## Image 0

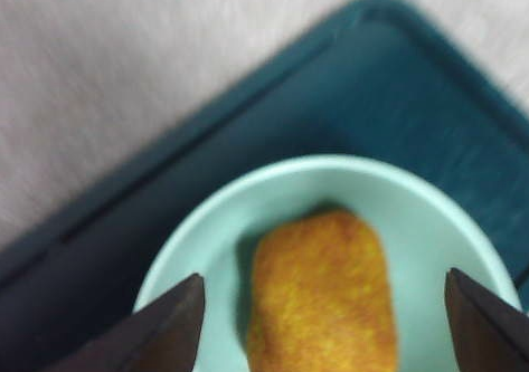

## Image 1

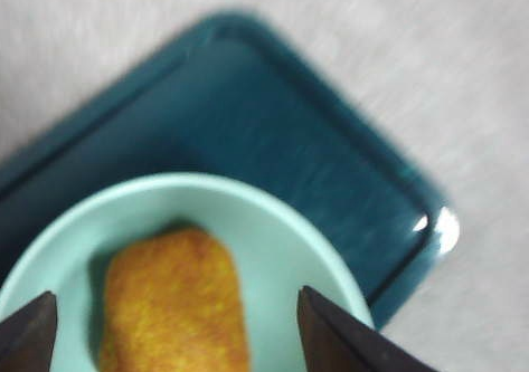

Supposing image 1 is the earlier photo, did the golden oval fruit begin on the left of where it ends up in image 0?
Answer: yes
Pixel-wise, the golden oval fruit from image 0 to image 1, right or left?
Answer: left
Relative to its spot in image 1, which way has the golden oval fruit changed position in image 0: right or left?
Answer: right
